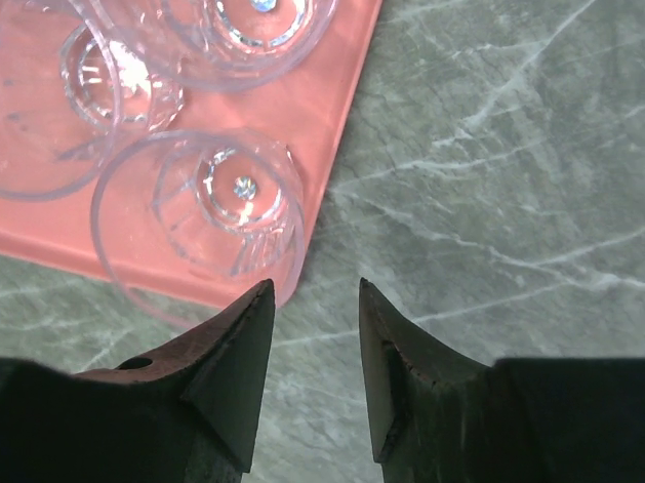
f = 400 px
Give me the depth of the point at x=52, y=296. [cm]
27.8 centimetres.
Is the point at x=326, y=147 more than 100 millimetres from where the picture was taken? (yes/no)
Yes.
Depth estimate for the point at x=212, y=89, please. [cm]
22.0 centimetres.
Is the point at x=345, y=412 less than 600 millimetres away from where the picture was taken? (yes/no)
Yes.
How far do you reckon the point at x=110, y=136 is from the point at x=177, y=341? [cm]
18.8 centimetres.
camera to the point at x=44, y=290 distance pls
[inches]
10.9 inches.
